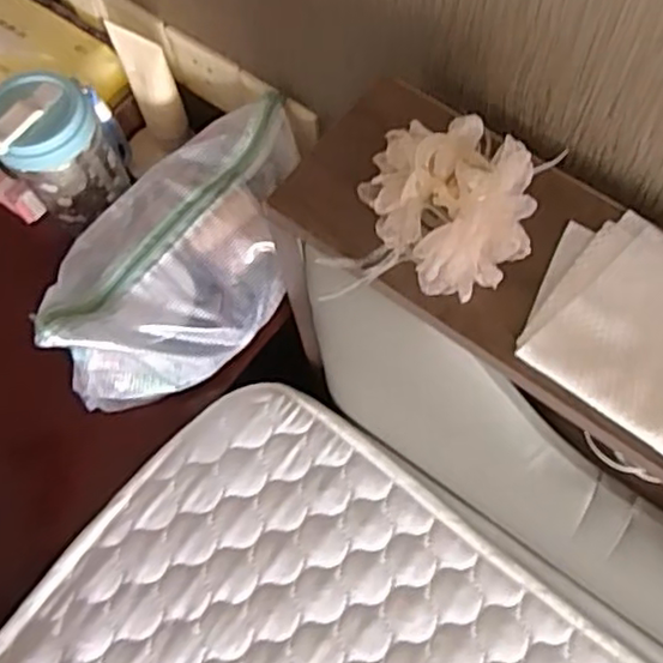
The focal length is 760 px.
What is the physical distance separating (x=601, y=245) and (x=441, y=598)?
31.7 centimetres

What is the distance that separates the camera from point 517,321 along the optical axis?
398mm

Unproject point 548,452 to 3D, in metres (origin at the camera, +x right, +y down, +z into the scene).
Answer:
(0.135, 0.071, 0.466)

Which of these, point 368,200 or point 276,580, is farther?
point 276,580

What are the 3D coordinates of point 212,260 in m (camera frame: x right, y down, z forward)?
(-0.094, -0.063, 0.635)

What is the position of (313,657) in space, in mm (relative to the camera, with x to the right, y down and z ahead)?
(-8, 231, 590)

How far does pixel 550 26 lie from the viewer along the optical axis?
376 mm

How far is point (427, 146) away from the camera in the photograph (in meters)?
0.383

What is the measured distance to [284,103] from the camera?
0.616 metres

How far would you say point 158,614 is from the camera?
612 mm

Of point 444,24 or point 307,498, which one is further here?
point 307,498

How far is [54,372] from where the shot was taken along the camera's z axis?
0.760 metres

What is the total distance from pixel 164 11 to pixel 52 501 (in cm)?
44.1

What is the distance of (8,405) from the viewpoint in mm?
740

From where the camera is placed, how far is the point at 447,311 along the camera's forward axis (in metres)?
0.407

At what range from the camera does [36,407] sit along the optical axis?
0.741 m

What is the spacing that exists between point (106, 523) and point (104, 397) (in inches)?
4.05

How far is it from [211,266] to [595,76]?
357 mm

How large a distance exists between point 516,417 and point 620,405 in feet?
0.297

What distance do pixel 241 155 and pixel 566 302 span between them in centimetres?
34.6
